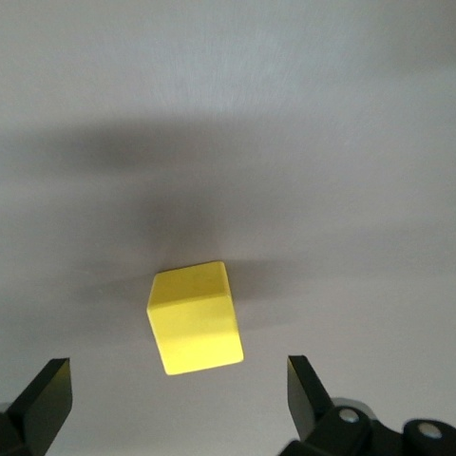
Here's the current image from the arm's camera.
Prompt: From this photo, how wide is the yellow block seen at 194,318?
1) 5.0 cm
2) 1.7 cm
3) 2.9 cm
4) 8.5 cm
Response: 1)

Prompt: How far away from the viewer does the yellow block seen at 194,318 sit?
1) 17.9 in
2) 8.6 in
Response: 2)

